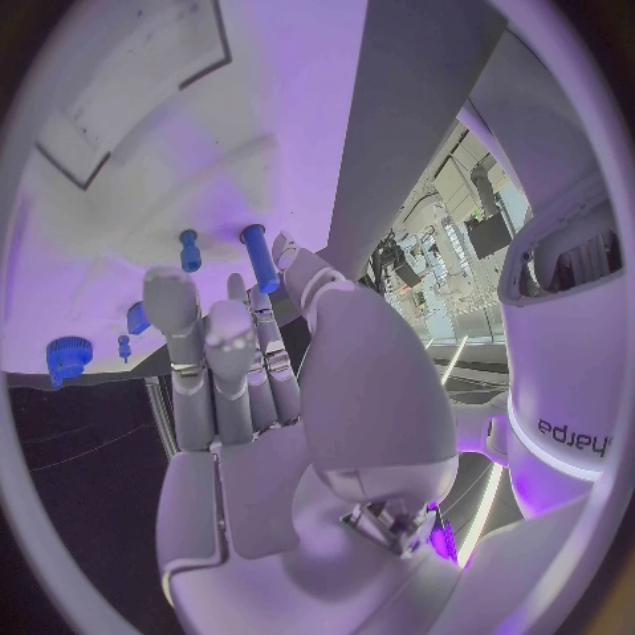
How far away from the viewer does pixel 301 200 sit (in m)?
0.140

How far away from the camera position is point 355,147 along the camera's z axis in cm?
11.5

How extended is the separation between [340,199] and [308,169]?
6.3 cm

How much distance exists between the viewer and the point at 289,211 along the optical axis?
0.471 ft

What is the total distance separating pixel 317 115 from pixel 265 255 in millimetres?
81

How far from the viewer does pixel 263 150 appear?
8.3 centimetres

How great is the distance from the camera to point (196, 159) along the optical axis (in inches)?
2.48

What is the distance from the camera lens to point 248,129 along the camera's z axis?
67mm

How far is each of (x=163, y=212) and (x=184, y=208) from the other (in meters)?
0.013

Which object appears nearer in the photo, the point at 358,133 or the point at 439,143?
the point at 358,133

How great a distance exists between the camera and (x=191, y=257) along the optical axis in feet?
0.299

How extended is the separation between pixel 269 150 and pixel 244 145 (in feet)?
0.055

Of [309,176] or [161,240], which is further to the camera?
[309,176]

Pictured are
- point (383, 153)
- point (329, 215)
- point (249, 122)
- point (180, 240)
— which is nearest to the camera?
point (249, 122)

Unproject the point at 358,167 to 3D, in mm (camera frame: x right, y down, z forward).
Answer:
(38, -108, 137)

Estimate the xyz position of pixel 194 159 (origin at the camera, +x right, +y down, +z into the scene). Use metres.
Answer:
(-0.060, -0.063, 0.062)

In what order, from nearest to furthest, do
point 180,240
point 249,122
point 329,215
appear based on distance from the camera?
point 249,122 → point 180,240 → point 329,215

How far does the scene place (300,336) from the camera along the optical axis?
0.669 metres

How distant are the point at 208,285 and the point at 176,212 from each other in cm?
9.5

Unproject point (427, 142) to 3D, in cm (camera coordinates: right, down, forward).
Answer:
(12.1, -15.1, 13.6)

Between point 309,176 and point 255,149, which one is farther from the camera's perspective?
point 309,176

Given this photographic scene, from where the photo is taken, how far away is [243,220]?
0.393 feet

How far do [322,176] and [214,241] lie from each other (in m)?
0.095
